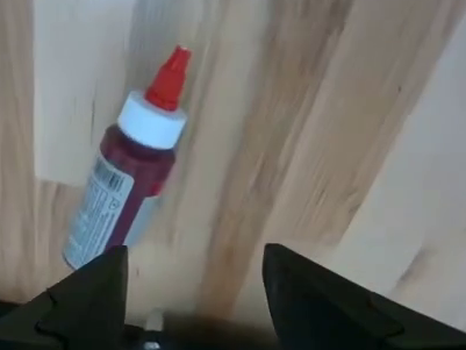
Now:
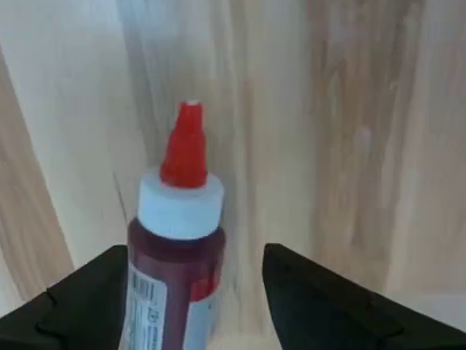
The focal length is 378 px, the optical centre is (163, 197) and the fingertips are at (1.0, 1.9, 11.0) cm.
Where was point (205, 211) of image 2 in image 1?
[170, 129]
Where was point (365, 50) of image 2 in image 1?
[299, 49]
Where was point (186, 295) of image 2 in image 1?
[144, 190]
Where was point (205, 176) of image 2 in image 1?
[177, 105]
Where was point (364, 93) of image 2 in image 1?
[290, 79]
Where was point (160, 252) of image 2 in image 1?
[133, 153]
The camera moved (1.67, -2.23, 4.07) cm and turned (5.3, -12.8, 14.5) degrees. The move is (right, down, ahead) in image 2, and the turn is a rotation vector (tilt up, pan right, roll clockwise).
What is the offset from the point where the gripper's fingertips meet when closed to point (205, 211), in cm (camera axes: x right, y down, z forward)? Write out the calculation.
Match in image 1: (170, 129)
Lens distortion: small
Without the rotation = (170, 129) rotated by (-5.3, 12.8, -14.5) degrees = (241, 153)
Disparity in y = 153 - 211 = -58 px
Pixels from centre = 153 - 197 = -44 px
Depth = (focal length · move down - pixels from centre · move ahead) / disparity = (378 · (-2.23) - (-44) · 4.07) / (-58) = (-842.94 - (-179.08)) / (-58) = -663.86 / (-58) = 11.4 cm
Right of the camera = (x - centre x) · depth / focal length = (205 - 163) · 11.4 / 378 = 1.3 cm
Down from the camera = (y - centre y) · depth / focal length = (211 - 197) · 11.4 / 378 = 0.4 cm
From the fingertips = (right, down, depth) - fingertips = (1.3, 0.4, 11.4) - (1.0, 1.9, 11.0) = (0.3, -1.5, 0.4) cm
Between the fingers? maybe
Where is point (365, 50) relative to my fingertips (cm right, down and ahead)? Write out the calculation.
Match in image 1: (299, 49)
Lens distortion: small
Without the rotation = (299, 49) rotated by (-5.3, 12.8, -14.5) degrees = (354, 34)
Disparity in y = 34 - 50 = -16 px
Pixels from centre = 34 - 197 = -163 px
Depth = (focal length · move down - pixels from centre · move ahead) / disparity = (378 · (-2.23) - (-163) · 4.07) / (-16) = (-842.94 - (-663.41)) / (-16) = -179.53 / (-16) = 11.2 cm
Right of the camera = (x - centre x) · depth / focal length = (365 - 163) · 11.2 / 378 = 6.0 cm
Down from the camera = (y - centre y) · depth / focal length = (50 - 197) · 11.2 / 378 = -4.4 cm
From the fingertips = (right, down, depth) - fingertips = (6.0, -4.4, 11.2) - (1.0, 1.9, 11.0) = (5.0, -6.3, 0.2) cm
Between the fingers? no
